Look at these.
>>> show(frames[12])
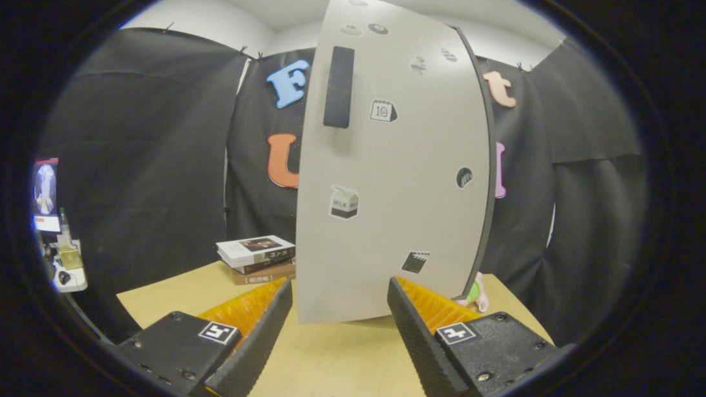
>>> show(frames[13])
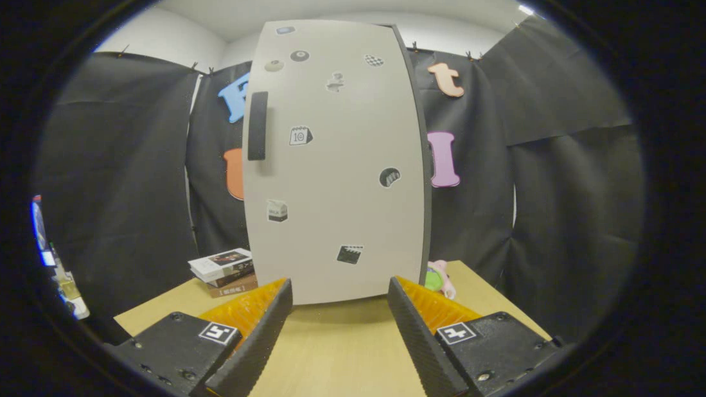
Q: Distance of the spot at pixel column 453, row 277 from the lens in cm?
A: 72.1
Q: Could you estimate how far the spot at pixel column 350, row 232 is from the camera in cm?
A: 36.9
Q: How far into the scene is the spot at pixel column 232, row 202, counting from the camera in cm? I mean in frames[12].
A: 104.0
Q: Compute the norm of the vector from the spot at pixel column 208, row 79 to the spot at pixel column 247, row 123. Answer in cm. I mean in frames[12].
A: 44.2
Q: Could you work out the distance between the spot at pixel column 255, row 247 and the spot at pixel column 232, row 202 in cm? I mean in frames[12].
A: 52.9
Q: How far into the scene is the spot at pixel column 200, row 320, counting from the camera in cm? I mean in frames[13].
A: 5.9
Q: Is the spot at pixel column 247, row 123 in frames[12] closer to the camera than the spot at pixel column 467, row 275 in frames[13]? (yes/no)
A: No
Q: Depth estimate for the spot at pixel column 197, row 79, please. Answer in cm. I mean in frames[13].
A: 83.9
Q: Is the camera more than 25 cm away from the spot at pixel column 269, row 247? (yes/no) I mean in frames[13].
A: Yes
